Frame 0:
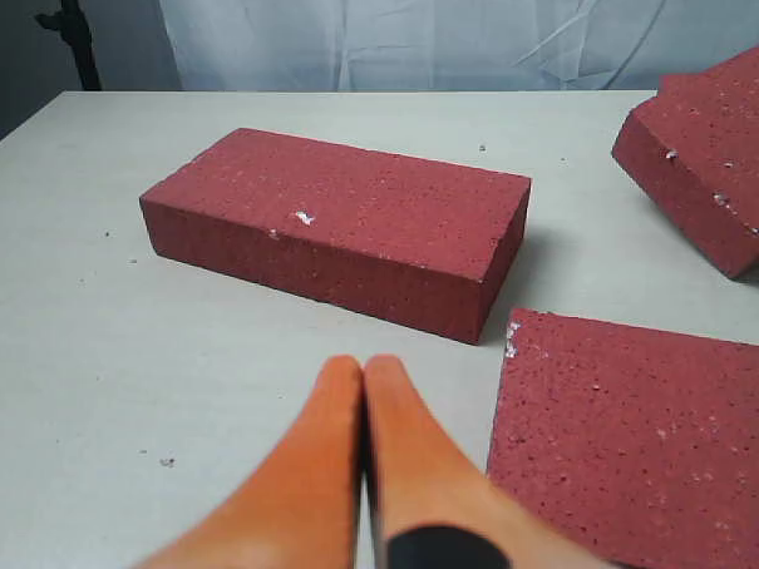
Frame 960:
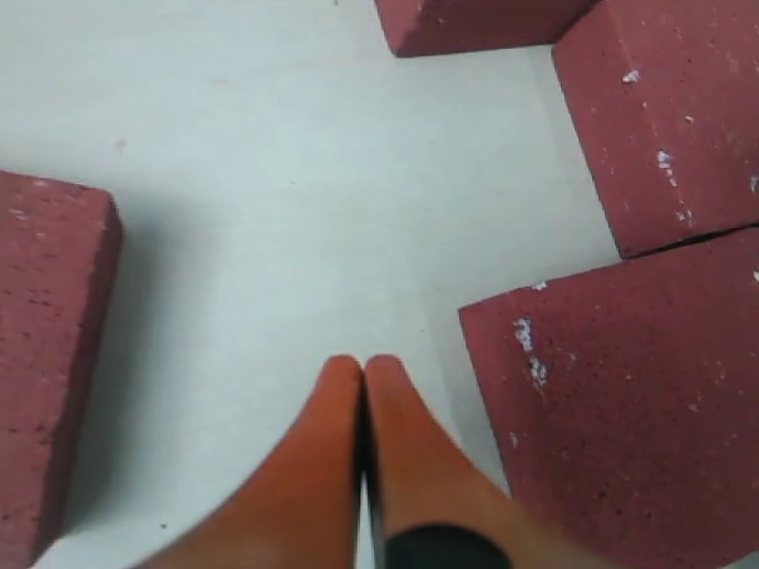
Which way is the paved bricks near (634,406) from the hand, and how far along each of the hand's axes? Right by 106 millimeters, down by 74 millimeters, forward by 103 millimeters
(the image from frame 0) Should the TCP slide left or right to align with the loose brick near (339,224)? Left
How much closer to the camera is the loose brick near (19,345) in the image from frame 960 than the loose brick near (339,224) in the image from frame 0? 187 millimeters
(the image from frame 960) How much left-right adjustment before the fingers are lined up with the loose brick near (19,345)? Left by 106 millimeters
